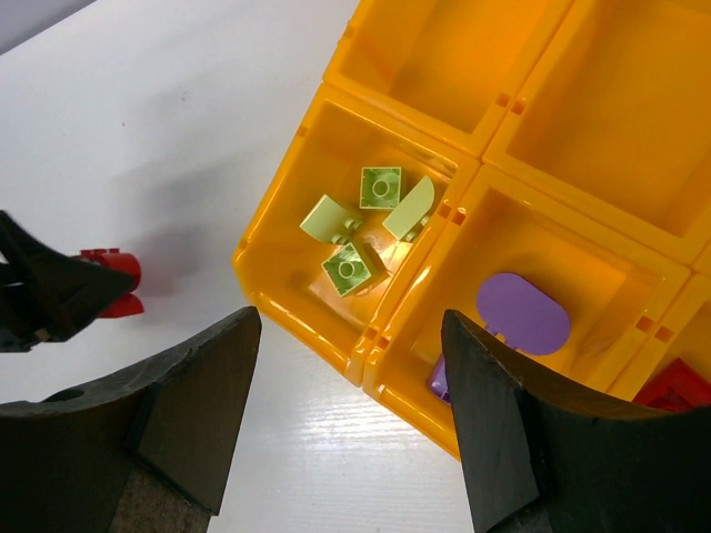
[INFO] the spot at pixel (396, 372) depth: 0.318m
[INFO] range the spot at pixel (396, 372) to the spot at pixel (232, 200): 0.216m
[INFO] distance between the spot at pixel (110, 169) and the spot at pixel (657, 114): 0.493m
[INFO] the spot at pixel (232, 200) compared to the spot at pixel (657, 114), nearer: The spot at pixel (657, 114)
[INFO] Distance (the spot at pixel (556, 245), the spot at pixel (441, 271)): 0.095m
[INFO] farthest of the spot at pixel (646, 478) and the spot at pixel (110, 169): The spot at pixel (110, 169)
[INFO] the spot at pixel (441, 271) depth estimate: 0.267m
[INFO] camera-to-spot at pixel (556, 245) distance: 0.303m
